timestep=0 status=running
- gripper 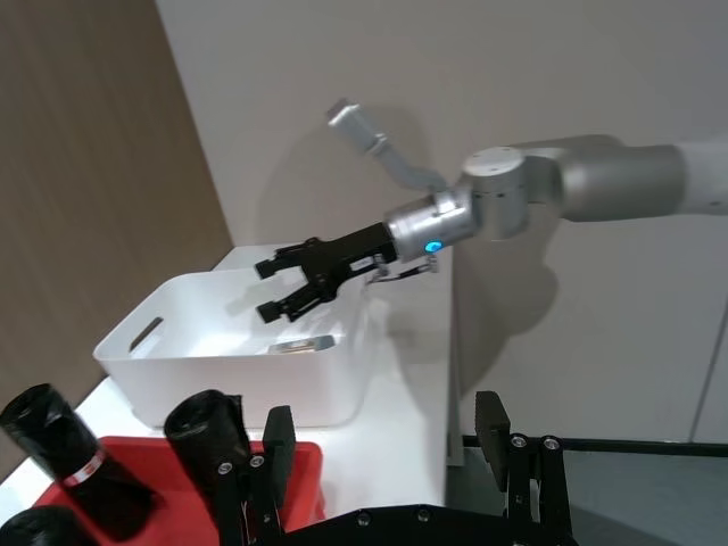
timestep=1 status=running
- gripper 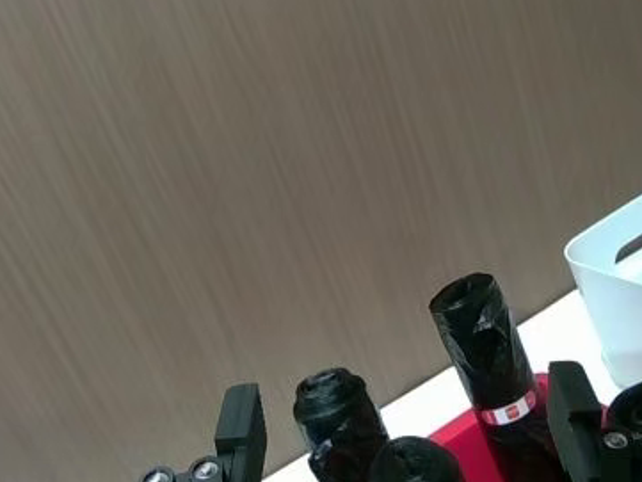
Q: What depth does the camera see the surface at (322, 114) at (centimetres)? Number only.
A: 54.6
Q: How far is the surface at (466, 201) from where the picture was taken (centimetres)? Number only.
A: 61.2
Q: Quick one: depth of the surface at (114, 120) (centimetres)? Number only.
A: 49.3
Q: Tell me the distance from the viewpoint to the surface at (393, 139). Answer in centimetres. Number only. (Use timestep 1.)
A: 57.3
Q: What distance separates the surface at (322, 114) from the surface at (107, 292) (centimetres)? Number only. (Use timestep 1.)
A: 20.5
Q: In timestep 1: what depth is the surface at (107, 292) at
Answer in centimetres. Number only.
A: 51.8
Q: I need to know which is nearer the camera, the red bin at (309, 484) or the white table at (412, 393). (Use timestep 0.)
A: red bin
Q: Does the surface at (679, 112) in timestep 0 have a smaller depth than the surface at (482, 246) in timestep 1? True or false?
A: false
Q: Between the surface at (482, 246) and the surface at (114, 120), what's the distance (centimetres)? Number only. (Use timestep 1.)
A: 33.1
